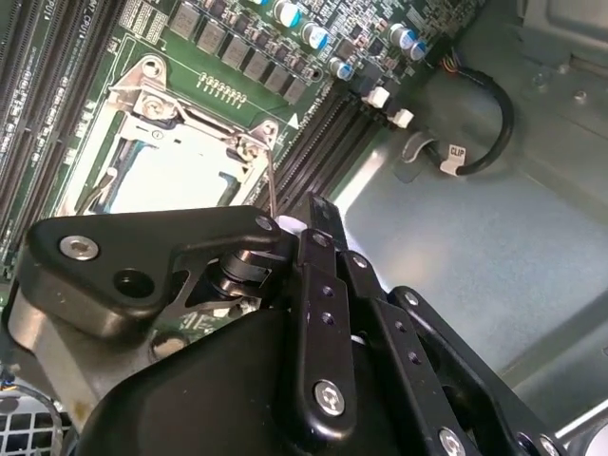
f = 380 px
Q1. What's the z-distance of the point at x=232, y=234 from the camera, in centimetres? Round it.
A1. 10 cm

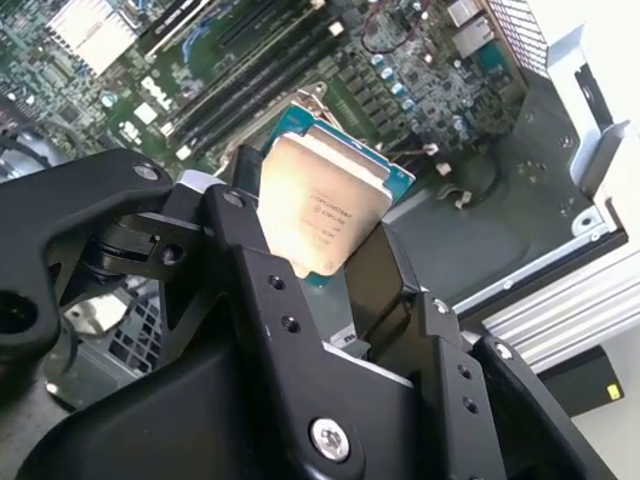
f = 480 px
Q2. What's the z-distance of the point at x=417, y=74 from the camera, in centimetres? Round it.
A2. 35 cm

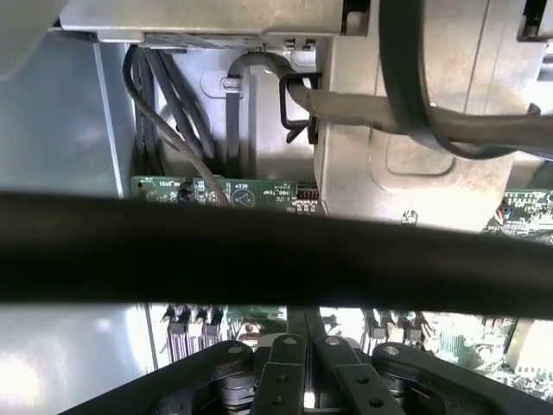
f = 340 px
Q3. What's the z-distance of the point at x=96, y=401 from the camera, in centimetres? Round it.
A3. 8 cm

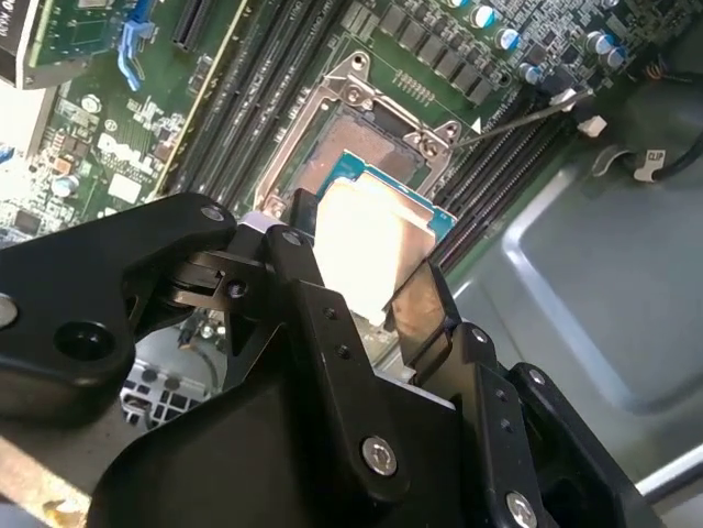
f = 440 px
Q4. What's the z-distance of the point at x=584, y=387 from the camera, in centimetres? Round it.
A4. 16 cm

